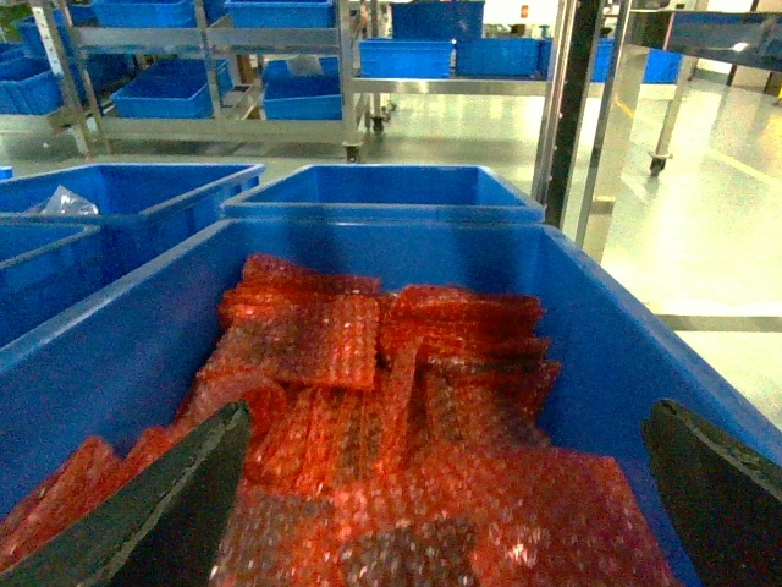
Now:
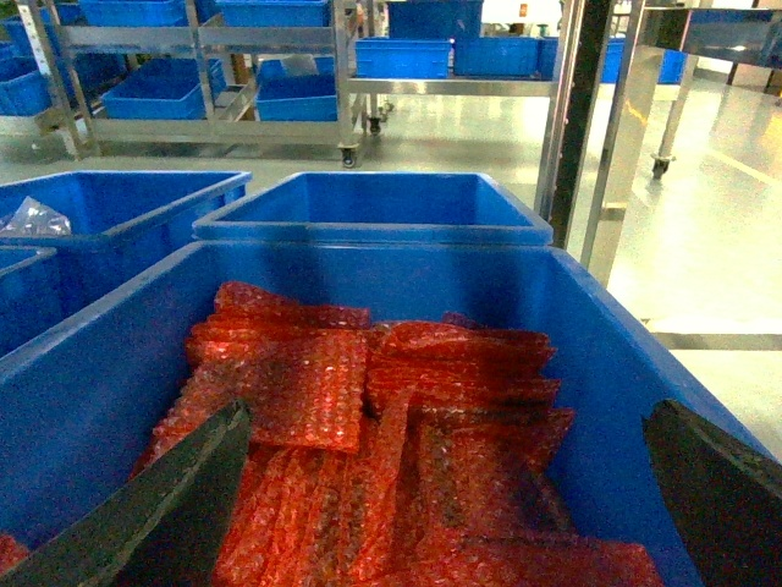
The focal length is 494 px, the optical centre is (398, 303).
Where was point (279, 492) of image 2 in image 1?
[309, 416]
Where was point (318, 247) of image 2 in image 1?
[334, 224]
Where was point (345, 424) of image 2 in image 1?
[362, 368]
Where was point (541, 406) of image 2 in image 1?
[533, 359]
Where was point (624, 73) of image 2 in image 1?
[613, 72]
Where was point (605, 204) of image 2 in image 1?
[595, 197]
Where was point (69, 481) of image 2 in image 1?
[133, 406]
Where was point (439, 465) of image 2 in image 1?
[443, 406]
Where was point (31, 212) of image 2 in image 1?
[63, 199]
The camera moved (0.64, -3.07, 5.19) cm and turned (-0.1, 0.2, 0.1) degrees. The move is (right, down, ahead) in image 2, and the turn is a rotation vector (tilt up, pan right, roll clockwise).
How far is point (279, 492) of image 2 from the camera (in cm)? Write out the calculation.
In image 1: (309, 416)
Lens distortion: small
Without the rotation = (309, 416) rotated by (0.1, -0.2, -0.1) degrees = (307, 415)
Disparity in y = 415 − 492 = -77 px
Pixels from centre = 415 − 303 = 112 px
Depth = (focal length × move down − pixels from centre × move ahead) ÷ disparity = (494 × (-3.07) − 112 × 5.19) ÷ (-77) = (-1516.58 − 581.28) ÷ (-77) = -2097.86 ÷ (-77) = 27.2 cm
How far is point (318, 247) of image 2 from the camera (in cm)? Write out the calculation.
In image 1: (334, 224)
Lens distortion: small
Without the rotation = (334, 224) rotated by (0.1, -0.2, -0.1) degrees = (332, 223)
Disparity in y = 223 − 247 = -24 px
Pixels from centre = 223 − 303 = -80 px
Depth = (focal length × move down − pixels from centre × move ahead) ÷ disparity = (494 × (-3.07) − (-80) × 5.19) ÷ (-24) = (-1516.58 − (-415.2)) ÷ (-24) = -1101.38 ÷ (-24) = 45.9 cm
